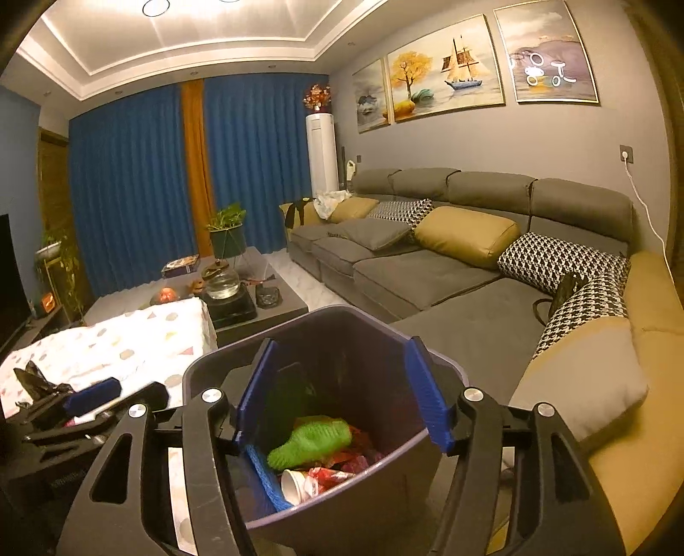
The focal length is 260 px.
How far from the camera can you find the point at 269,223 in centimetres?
314.7

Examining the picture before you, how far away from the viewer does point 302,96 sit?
2.785 m

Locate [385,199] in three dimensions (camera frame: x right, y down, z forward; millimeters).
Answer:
(401, -724, 2298)

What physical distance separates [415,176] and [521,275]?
123.6cm

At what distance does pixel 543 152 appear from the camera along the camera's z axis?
1074 mm

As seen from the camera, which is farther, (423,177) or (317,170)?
(317,170)

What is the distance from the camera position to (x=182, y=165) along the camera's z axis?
2.417 metres

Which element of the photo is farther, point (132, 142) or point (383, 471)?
point (132, 142)

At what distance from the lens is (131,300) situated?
83.53 inches

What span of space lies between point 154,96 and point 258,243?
238.5cm

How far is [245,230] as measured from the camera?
3032 millimetres

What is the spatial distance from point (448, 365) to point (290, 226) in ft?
8.273

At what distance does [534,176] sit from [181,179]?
3288mm

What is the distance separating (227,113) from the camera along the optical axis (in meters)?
2.459

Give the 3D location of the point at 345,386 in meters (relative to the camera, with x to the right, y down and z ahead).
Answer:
(0.006, 0.151, 0.353)

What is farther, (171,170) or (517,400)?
(171,170)

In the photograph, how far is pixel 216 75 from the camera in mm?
2176

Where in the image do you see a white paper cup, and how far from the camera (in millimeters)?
(295, 486), 247 millimeters

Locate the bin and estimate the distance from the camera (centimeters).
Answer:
[205,372], 26.9 centimeters
